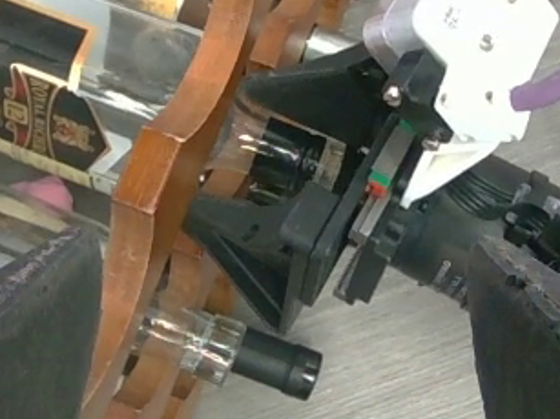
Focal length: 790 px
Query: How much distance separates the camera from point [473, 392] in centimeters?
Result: About 48.8 cm from the camera.
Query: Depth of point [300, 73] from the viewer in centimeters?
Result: 34.1 cm from the camera.
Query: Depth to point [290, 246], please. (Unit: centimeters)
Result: 25.8 cm or so.
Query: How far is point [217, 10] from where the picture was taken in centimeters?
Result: Close to 28.0 cm.
